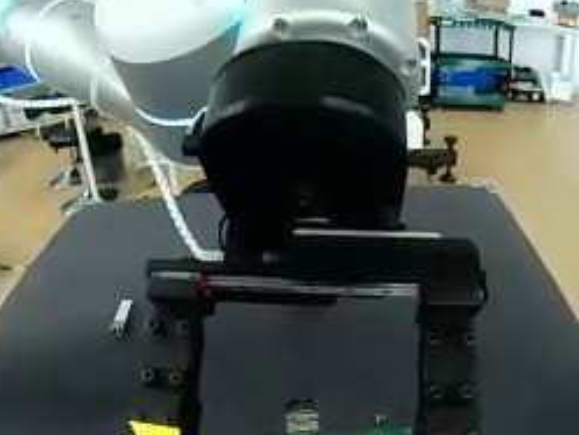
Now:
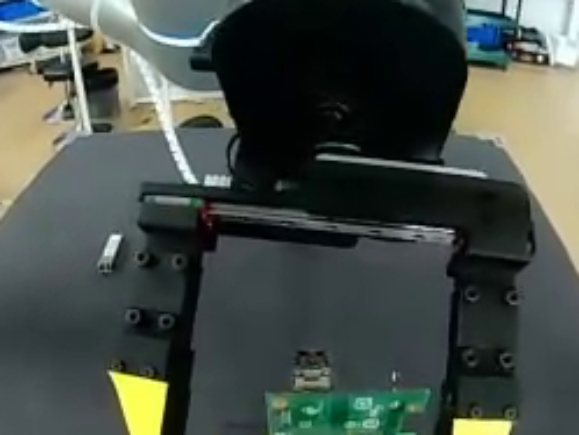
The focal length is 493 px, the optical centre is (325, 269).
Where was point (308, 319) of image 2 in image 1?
[309, 372]
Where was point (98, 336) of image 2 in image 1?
[114, 397]
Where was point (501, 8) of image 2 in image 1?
[493, 49]
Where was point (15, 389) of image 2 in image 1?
out of view
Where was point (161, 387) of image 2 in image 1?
[175, 433]
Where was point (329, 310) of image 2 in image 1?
[328, 362]
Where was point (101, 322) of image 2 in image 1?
[115, 384]
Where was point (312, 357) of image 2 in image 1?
[303, 404]
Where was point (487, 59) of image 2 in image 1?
[483, 102]
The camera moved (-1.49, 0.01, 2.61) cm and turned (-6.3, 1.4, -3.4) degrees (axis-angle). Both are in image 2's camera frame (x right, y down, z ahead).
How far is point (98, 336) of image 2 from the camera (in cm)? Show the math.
Same point in image 1: (114, 397)
Lens distortion: too large to triangulate
Depth ≈ 39.5 cm
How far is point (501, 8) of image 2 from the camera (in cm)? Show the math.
Same point in image 1: (493, 49)
Lens distortion: too large to triangulate
Depth ≈ 359.4 cm
